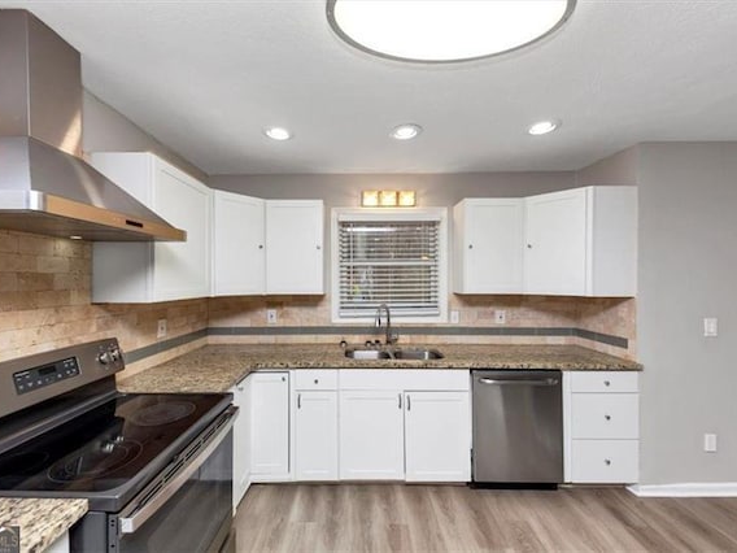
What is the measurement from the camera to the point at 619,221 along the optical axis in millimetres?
2742

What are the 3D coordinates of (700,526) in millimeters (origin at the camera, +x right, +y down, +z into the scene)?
(1984, 1499, 2380)

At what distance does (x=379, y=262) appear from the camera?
343 cm

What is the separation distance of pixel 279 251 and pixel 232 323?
32.1 inches

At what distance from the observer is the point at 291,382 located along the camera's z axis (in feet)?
8.86

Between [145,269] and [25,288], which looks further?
[145,269]

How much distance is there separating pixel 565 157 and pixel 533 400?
1.85 meters

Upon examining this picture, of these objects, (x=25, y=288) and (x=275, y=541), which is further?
(x=275, y=541)

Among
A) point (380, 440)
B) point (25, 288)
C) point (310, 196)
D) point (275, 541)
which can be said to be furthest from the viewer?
point (310, 196)

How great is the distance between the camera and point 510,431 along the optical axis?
107 inches

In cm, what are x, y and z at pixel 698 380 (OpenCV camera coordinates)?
(225, 71, 270)

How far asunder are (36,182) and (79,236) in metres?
0.64

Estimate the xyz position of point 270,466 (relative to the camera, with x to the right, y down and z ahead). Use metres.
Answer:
(-0.70, 1.34, 2.68)

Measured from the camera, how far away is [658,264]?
2718mm

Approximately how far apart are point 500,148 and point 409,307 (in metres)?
1.46

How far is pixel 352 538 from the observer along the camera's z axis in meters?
2.19

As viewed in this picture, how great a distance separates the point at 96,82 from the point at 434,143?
6.42ft

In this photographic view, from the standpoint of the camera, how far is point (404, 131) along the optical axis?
2.43 m

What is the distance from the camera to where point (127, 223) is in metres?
1.41

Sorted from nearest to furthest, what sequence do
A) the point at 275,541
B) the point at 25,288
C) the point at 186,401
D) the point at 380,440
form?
the point at 25,288 < the point at 186,401 < the point at 275,541 < the point at 380,440

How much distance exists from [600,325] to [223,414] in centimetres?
284

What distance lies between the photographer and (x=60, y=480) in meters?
1.07
